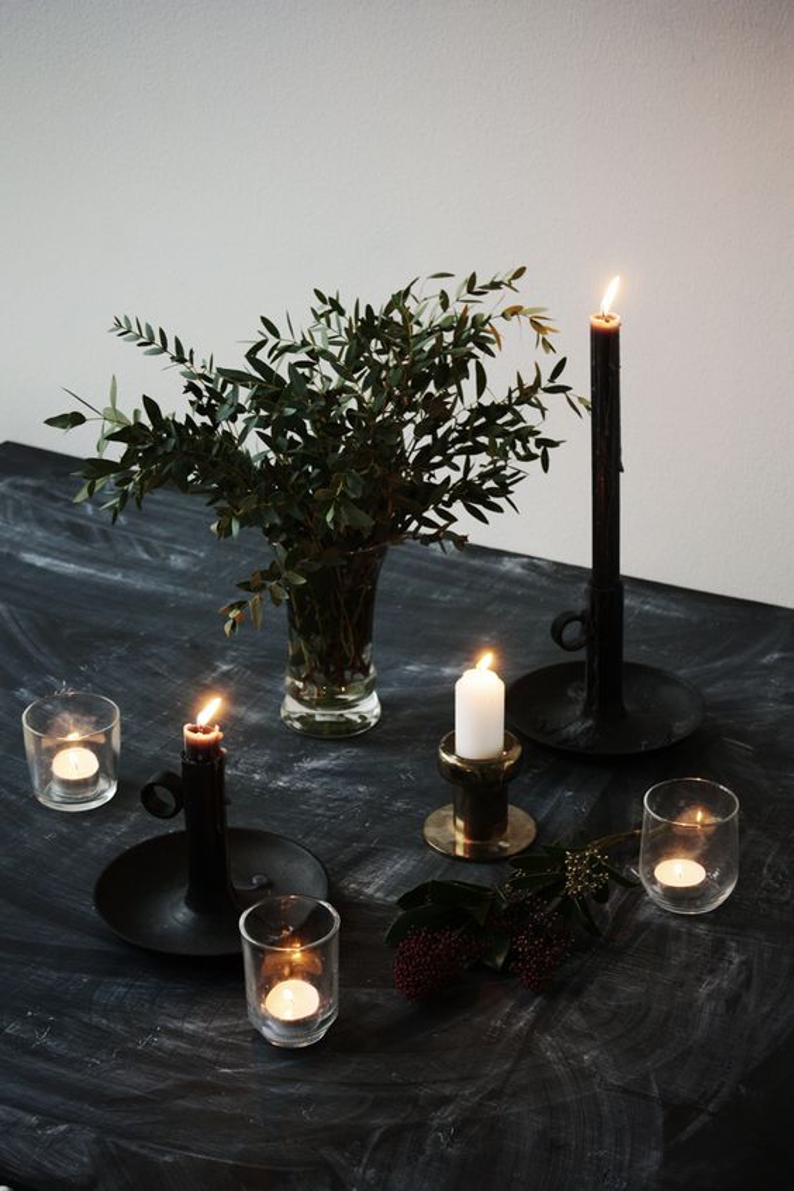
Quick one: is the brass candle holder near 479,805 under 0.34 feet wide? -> Yes.
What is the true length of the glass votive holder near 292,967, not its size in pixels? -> The object referred to as the glass votive holder near 292,967 is roughly 0.3 feet long.
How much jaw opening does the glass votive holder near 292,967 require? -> A grasp on the glass votive holder near 292,967 requires a jaw opening of about 0.2 feet.
